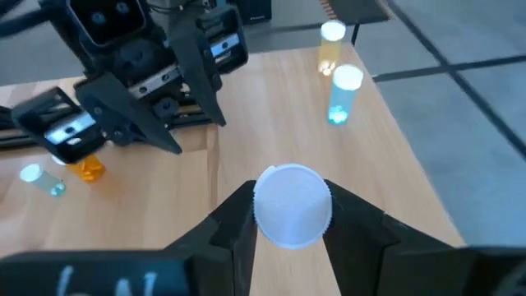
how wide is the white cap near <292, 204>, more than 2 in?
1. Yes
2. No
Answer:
2
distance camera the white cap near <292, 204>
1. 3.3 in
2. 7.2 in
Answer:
1
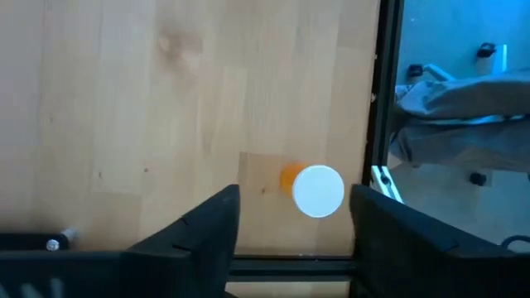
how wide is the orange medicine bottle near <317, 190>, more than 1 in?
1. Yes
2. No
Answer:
1
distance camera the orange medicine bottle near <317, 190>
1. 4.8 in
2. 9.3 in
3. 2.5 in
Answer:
2
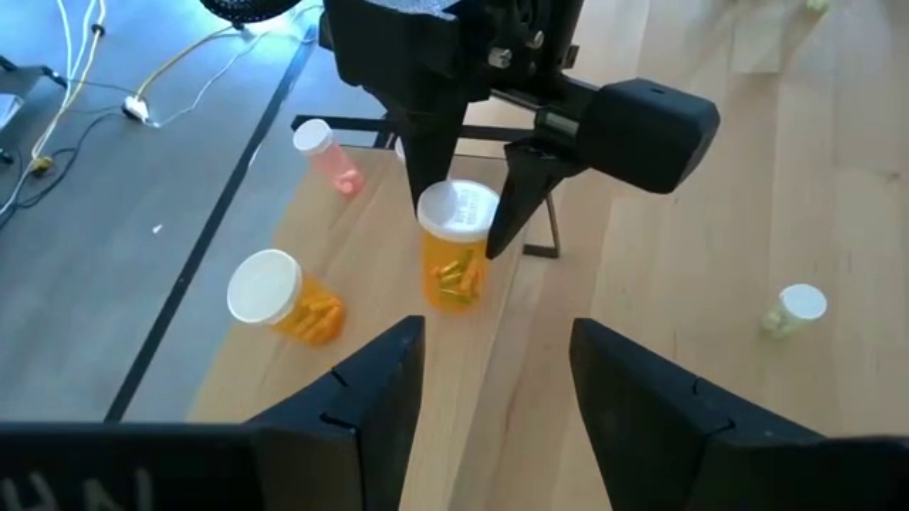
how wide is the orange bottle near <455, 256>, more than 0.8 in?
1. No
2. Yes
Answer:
2
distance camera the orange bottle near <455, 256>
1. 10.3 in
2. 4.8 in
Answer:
1
